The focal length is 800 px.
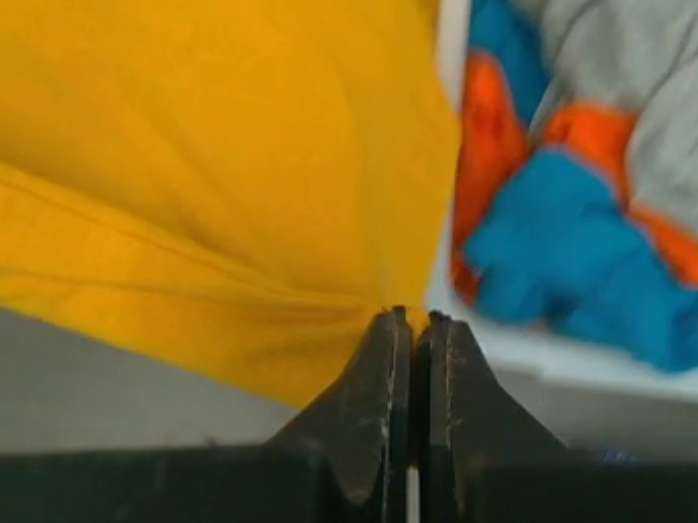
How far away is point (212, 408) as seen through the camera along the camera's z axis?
0.418m

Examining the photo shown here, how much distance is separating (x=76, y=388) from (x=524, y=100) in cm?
26.9

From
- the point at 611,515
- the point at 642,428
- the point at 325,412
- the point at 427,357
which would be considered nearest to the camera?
the point at 611,515

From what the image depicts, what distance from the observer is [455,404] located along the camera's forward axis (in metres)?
0.097

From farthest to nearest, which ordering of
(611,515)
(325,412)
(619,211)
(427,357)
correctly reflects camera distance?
(619,211) → (427,357) → (325,412) → (611,515)

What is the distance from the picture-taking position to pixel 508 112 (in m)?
0.394

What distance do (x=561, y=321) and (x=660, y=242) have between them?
6.0cm

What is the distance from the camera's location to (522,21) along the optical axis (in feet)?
1.403

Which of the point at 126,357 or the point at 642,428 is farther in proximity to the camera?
the point at 642,428

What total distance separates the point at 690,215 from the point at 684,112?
0.155 ft

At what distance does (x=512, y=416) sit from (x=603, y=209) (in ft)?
0.897

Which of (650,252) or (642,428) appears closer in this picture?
(650,252)

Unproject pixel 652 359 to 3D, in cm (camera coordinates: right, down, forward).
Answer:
(13.4, 4.4, 34.0)

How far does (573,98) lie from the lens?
0.383 m

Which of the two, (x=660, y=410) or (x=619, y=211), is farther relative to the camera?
(x=660, y=410)

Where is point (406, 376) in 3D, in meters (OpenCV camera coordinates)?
(0.008, 0.016, 0.110)

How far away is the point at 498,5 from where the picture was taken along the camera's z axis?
0.429 meters

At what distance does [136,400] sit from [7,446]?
0.199 feet

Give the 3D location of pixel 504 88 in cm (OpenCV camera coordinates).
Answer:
(7.9, -8.8, 39.6)

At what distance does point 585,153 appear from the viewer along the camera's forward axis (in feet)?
1.171

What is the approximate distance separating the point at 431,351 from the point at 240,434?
31.5cm

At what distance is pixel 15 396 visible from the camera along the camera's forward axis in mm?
402

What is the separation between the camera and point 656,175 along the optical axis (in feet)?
1.138
